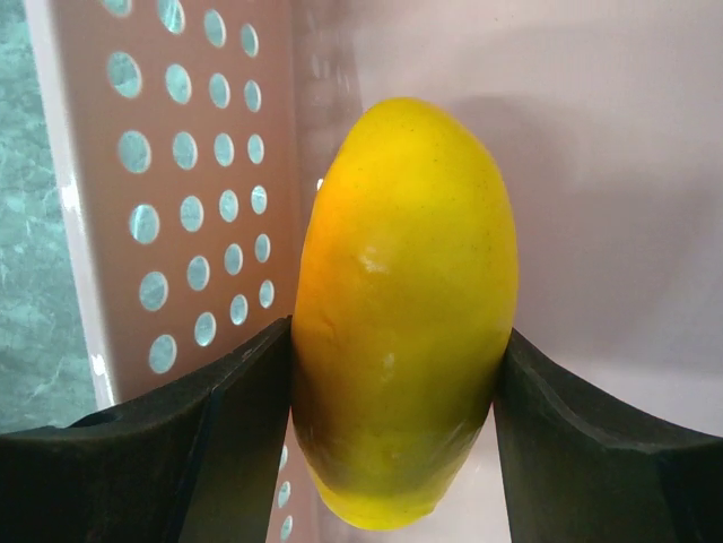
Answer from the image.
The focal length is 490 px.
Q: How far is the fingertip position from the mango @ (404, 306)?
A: 0.053 m.
